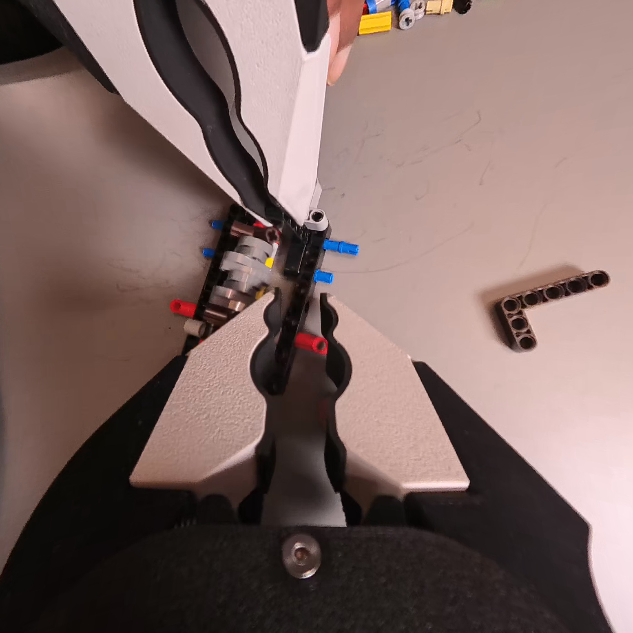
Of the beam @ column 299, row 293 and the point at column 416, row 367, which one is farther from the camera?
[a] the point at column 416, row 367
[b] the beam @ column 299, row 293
b
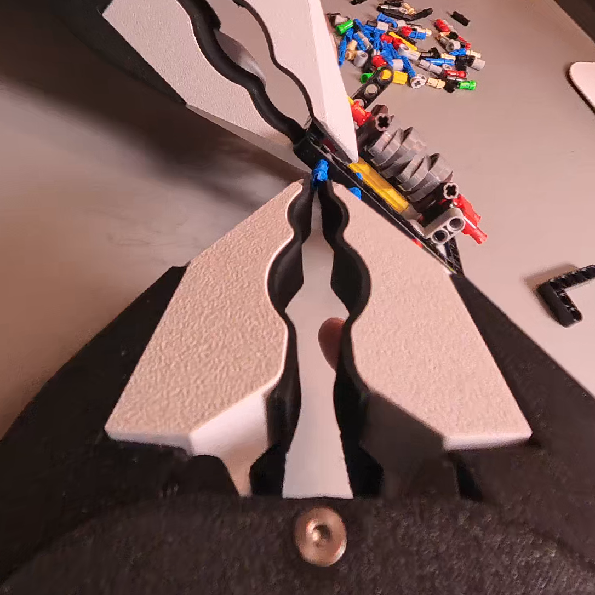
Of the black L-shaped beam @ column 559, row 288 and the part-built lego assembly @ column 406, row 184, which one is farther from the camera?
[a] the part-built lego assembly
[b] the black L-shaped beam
b
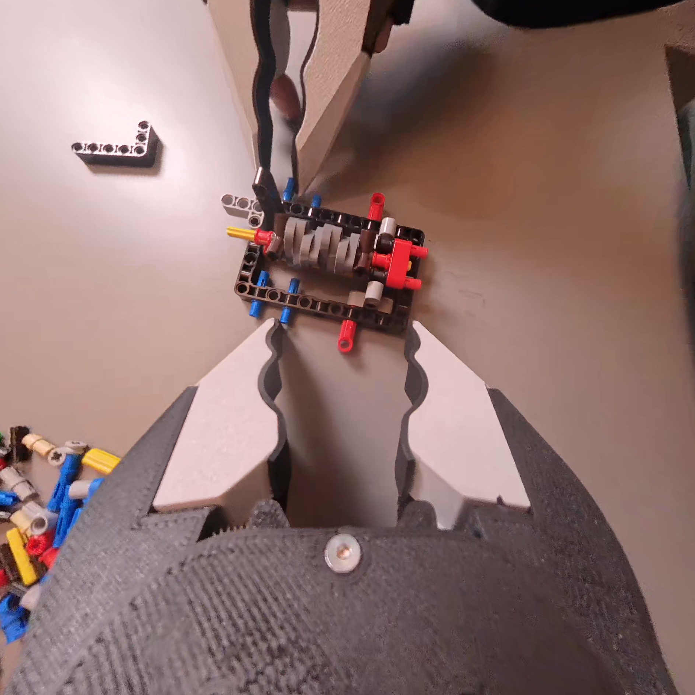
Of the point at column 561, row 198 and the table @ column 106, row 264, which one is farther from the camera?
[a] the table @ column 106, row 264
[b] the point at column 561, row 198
b
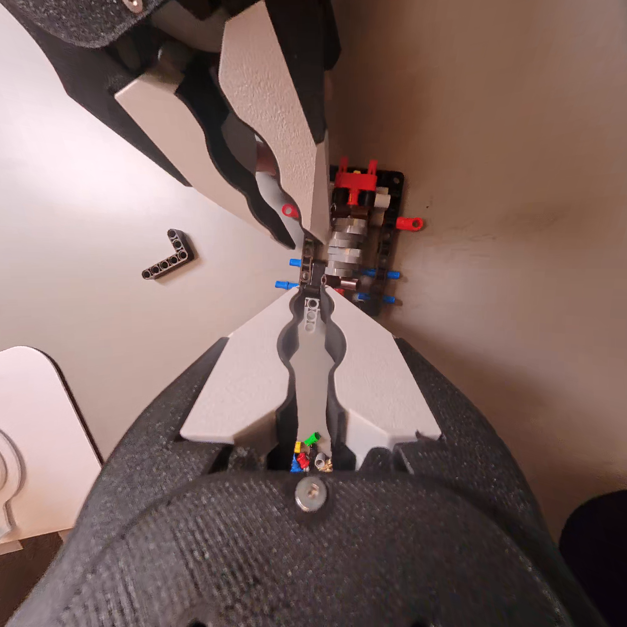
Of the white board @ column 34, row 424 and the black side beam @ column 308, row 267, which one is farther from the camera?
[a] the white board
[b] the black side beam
a
